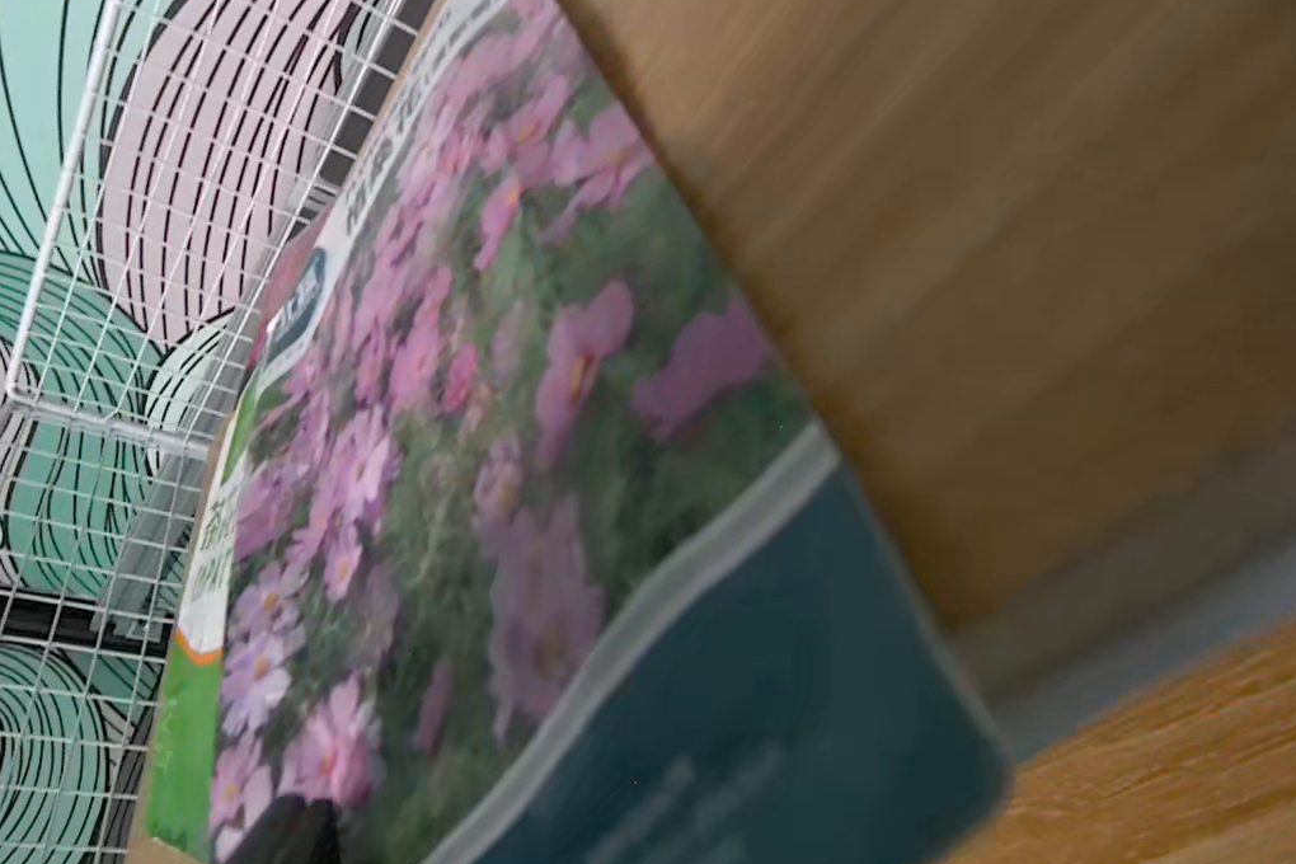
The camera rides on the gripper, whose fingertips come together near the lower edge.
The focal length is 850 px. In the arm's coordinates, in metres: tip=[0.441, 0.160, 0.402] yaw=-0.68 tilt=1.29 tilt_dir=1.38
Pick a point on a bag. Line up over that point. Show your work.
Bag: pixel (477, 454)
Where the gripper would land: (534, 836)
Gap right in the image ~ 0.006 m (as if seen from straight overhead; perspective puts the point's pixel left of the landing spot)
Gap up in the image ~ 0.038 m
Image right, in the arm's axes = (cos(yaw), sin(yaw)) = (cos(-0.68), sin(-0.68)) = (0.778, -0.629)
Image up, in the arm's axes = (-sin(yaw), cos(yaw)) = (0.629, 0.778)
Move = gap right * image right + gap up * image up = 0.006 * (0.778, -0.629) + 0.038 * (0.629, 0.778) = (0.029, 0.026) m
New position = tip + move = (0.441, 0.160) + (0.029, 0.026) = (0.470, 0.186) m
Distance to move = sqrt(0.029**2 + 0.026**2) = 0.039 m
Lined up before moving (within 0.02 m)? 0.039 >= 0.02, so no
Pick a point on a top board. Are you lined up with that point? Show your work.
Top board: pixel (1136, 60)
Where the gripper would land: (534, 836)
Gap right in the image ~ 0.080 m
Gap up in the image ~ 0.036 m
Image right, in the arm's axes = (cos(yaw), sin(yaw)) = (cos(-0.68), sin(-0.68)) = (0.778, -0.629)
Image up, in the arm's axes = (-sin(yaw), cos(yaw)) = (0.629, 0.778)
Move = gap right * image right + gap up * image up = 0.080 * (0.778, -0.629) + 0.036 * (0.629, 0.778) = (0.085, -0.022) m
New position = tip + move = (0.441, 0.160) + (0.085, -0.022) = (0.526, 0.138) m
Distance to move = sqrt(0.085**2 + (-0.022)**2) = 0.088 m
Lined up (within 0.02 m)? 0.088 >= 0.02, so no
